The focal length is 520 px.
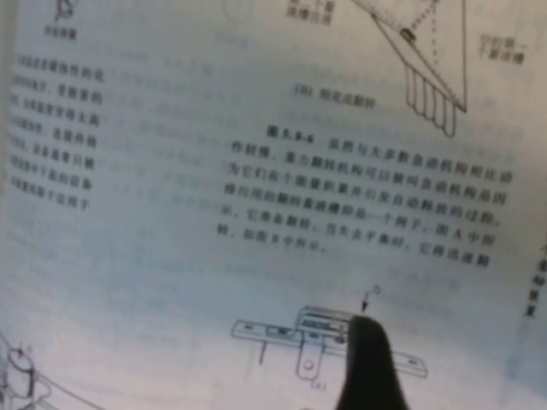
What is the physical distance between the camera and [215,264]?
0.135 m

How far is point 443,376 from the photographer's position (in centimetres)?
12.9

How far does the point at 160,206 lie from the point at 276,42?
0.165ft

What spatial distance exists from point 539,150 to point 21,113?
0.129m

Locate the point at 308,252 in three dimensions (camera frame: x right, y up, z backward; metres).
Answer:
(0.009, -0.009, -0.131)

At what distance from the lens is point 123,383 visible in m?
0.143

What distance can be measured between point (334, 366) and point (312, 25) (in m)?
0.085

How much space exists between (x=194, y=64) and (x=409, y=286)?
0.076 meters

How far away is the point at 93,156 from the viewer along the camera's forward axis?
0.135 m

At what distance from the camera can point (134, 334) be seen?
0.141m

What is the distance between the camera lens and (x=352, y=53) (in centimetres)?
12.3

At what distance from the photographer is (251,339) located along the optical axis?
0.137 meters

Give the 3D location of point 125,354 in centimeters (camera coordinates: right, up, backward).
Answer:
(-4.0, -3.7, -14.2)

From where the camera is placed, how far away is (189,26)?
127 mm

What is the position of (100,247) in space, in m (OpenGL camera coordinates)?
(-0.046, -0.008, -0.138)

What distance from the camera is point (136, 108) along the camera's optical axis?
0.132 metres

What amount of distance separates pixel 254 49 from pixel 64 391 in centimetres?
10.6
